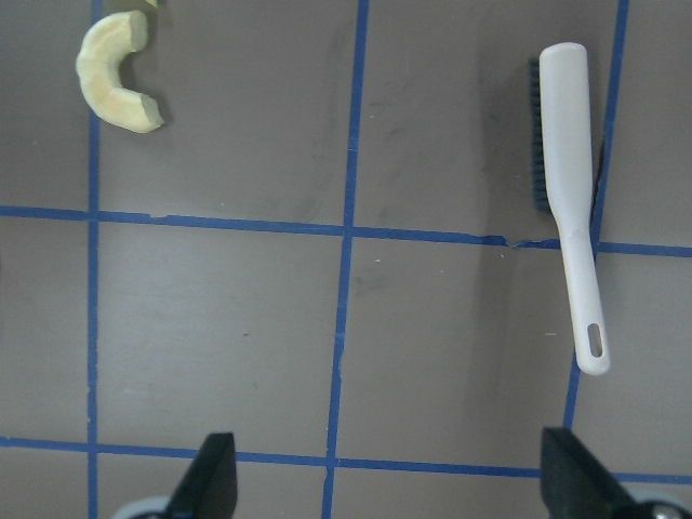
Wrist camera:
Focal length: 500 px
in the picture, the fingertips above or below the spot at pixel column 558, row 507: above
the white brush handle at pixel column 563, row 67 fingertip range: 37.5 cm
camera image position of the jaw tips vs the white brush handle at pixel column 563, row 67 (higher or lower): lower
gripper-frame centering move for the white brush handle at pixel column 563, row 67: 16.7 cm to the right / 19.4 cm up
